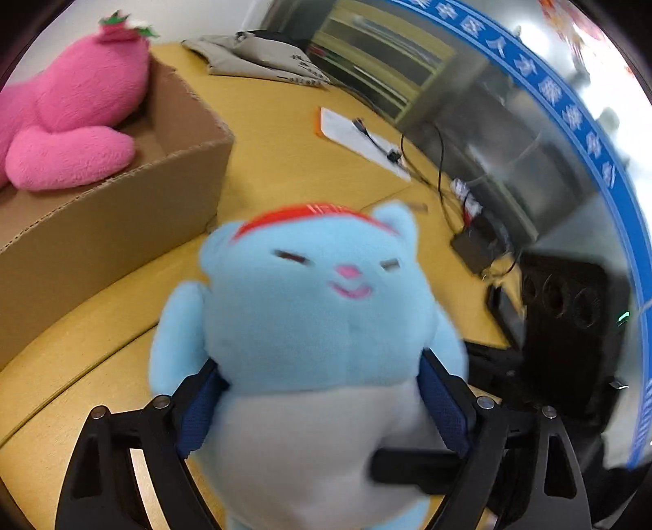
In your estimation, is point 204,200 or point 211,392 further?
point 204,200

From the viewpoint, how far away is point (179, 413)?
6.3 cm

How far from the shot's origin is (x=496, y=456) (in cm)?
4.3

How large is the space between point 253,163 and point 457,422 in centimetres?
26.5

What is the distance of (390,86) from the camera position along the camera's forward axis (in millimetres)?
484

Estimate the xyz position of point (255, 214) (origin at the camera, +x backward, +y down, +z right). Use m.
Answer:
(-0.203, -0.057, -0.057)

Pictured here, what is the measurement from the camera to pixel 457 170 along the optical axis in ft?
1.68

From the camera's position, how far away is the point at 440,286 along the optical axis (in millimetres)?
287

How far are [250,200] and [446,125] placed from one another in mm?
537

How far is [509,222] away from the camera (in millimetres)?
491

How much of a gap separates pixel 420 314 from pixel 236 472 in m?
0.09

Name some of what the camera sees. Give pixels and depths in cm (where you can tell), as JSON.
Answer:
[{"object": "cardboard box", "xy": [122, 212], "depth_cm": 9.3}, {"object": "pink plush", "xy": [78, 106]}, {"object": "yellow table", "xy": [285, 135], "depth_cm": 28.9}, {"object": "light-blue plush toy", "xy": [310, 326], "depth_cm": 8.1}, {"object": "folded grey cloth", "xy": [261, 57]}]

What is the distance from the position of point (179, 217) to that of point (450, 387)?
0.17m

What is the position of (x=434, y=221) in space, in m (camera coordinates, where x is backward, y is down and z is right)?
(-0.365, -0.095, 0.178)

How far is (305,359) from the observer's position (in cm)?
8.0

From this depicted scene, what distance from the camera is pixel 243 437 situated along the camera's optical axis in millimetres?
72

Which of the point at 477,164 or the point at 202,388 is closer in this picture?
the point at 202,388
